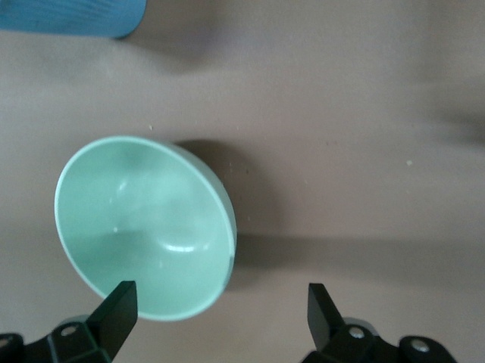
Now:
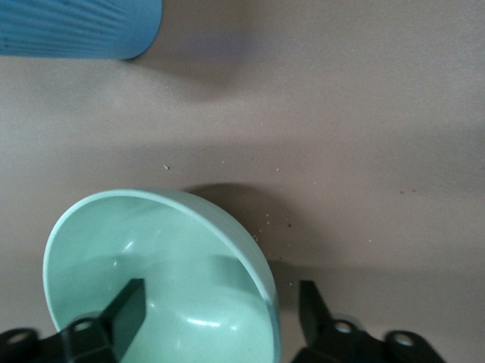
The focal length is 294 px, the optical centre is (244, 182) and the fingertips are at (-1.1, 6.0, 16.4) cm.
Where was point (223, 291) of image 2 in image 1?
[197, 220]
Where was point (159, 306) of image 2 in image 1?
[146, 236]
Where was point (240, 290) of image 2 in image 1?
[209, 218]
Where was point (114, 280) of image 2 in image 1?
[110, 215]
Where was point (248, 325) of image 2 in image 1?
[215, 245]
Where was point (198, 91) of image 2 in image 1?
[175, 65]
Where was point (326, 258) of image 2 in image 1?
[276, 197]
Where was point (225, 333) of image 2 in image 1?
[198, 253]
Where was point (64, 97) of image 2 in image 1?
[62, 68]
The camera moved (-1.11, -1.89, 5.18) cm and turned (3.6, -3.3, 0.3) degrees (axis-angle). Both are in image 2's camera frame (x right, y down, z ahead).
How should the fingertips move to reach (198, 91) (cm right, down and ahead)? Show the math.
Match in image 1: (175, 65)
Lens distortion: small
Corrected for the turn = (175, 65) rotated by (-3.6, 3.3, -0.3) degrees = (193, 87)
Shift in x = 193 − 198 = -5 px, too small to triangulate
Estimated depth ≈ 16.7 cm
Right of the camera = (x − centre x) × depth / focal length = (198 − 244) × 16.7 / 294 = -2.6 cm
Down from the camera = (y − centre y) × depth / focal length = (91 − 182) × 16.7 / 294 = -5.2 cm
Offset = (right, down, depth) − fingertips = (-2.6, -5.2, 16.7) − (-1.1, 6.0, 16.4) = (-1.5, -11.2, 0.3) cm
Would closing now pinch that exact spot? no
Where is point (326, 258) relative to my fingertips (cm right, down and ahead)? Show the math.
Match in image 1: (276, 197)
Lens distortion: small
Corrected for the turn = (276, 197) rotated by (-3.6, 3.3, -0.3) degrees = (294, 216)
Shift in y = 216 − 258 = -42 px
Pixels from centre = 216 − 182 = 34 px
Depth = (focal length × move down − pixels from centre × move ahead) / shift = (294 × (-1.89) − 34 × 5.18) / (-42) = (-555.66 − 176.12) / (-42) = -731.78 / (-42) = 17.4 cm
Right of the camera = (x − centre x) × depth / focal length = (326 − 244) × 17.4 / 294 = 4.9 cm
Down from the camera = (y − centre y) × depth / focal length = (258 − 182) × 17.4 / 294 = 4.5 cm
Offset = (right, down, depth) − fingertips = (4.9, 4.5, 17.4) − (-1.1, 6.0, 16.4) = (6.0, -1.5, 1.0) cm
Would closing now pinch that exact spot? no
